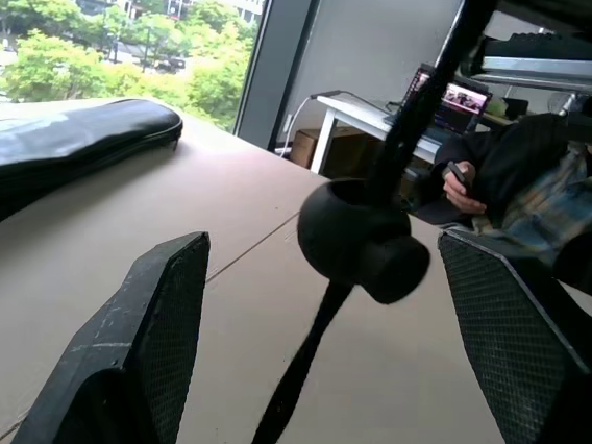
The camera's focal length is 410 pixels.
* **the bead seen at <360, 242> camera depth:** 9.5cm
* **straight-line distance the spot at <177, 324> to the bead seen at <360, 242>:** 4.3cm
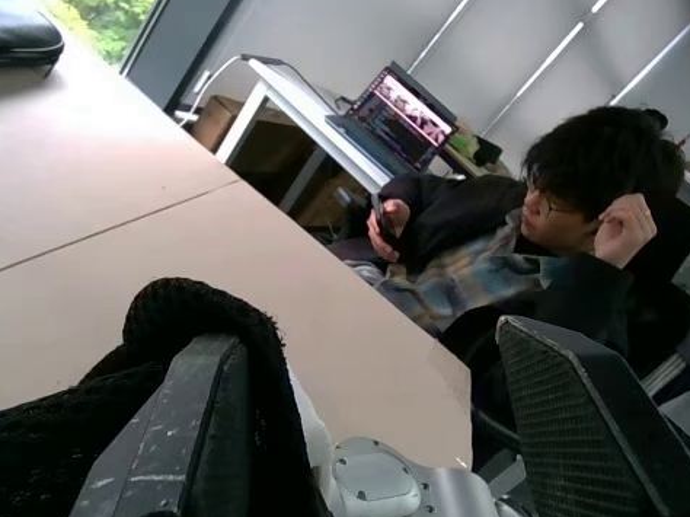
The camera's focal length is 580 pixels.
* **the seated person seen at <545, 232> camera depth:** 110.4cm
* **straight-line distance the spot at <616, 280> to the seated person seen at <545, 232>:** 21.9cm
